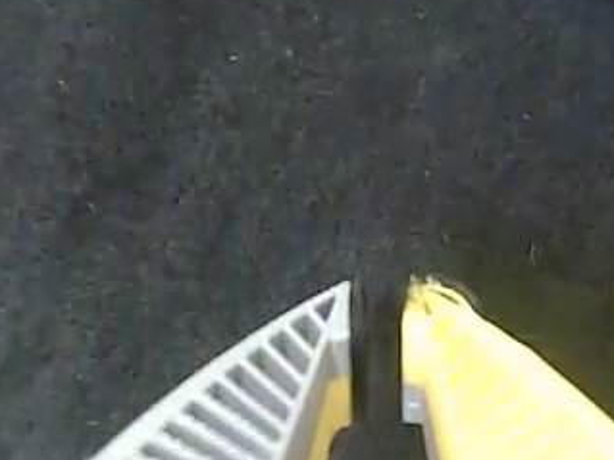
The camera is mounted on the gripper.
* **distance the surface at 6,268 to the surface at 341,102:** 2.5 inches
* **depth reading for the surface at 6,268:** 6.1 inches
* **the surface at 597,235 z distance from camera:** 5.7 inches
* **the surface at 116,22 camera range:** 6.0 inches
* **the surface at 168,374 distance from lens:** 6.0 inches
